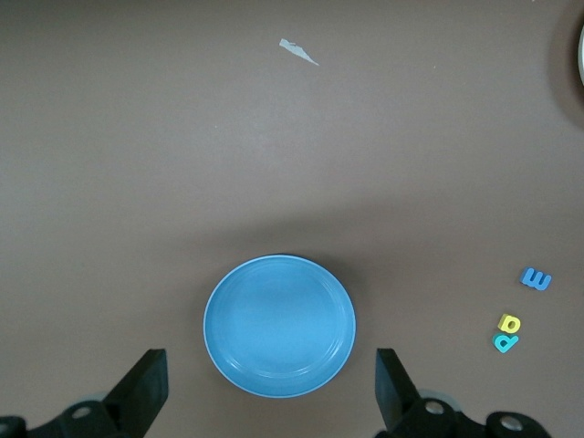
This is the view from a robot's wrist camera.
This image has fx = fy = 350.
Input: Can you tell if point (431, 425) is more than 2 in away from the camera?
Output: Yep.
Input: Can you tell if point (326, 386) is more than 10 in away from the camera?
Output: Yep.
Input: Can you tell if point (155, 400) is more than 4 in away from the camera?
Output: Yep.
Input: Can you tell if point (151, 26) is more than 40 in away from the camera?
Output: Nope.
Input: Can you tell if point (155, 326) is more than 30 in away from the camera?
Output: Nope.
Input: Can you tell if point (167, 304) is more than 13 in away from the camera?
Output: Yep.
